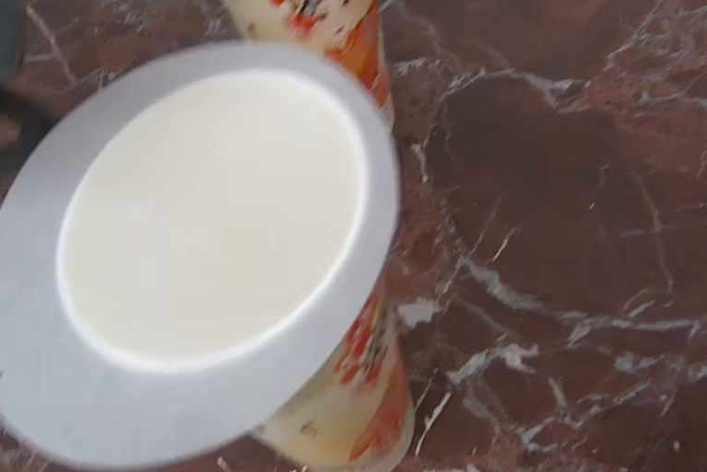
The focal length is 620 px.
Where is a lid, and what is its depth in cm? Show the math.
Location: (198, 214)
Opposite edges: (35, 449), (326, 61)
Span in the image = √((326 − 35)² + (449 − 61)²) = 485 px
Physical span ≈ 12.0 cm
Depth = focal length × physical span ÷ span in the image = 620 × 12.0 ÷ 485 = 15.3 cm
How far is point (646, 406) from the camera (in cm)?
26.7
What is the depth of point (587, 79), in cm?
34.8
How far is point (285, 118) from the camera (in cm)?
16.8
